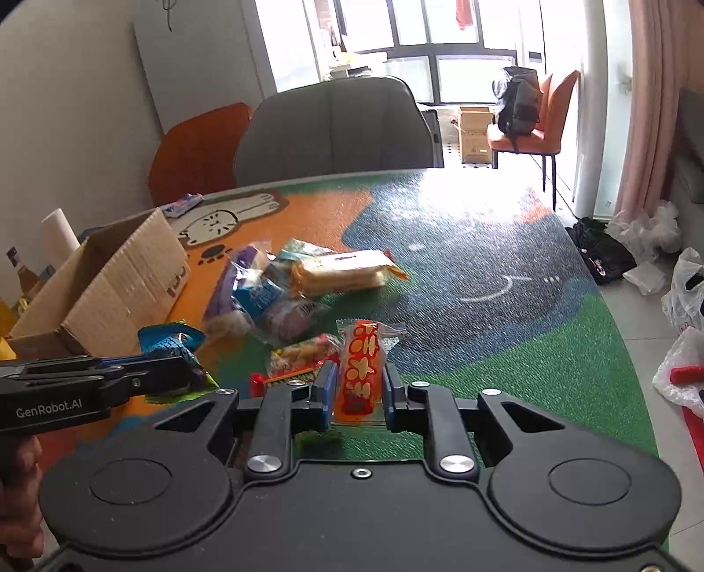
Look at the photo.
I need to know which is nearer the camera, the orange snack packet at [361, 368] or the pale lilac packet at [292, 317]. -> the orange snack packet
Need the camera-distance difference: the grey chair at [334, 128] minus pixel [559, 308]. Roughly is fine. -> 457 millimetres
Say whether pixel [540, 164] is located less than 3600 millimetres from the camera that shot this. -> yep
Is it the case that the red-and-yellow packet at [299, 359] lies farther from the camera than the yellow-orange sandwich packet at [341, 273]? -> nope
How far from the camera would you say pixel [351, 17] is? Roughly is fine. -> 2302 millimetres
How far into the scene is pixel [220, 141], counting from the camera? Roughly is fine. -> 893 millimetres
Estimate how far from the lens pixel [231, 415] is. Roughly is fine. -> 80 millimetres
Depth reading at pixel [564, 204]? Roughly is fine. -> 1752 millimetres
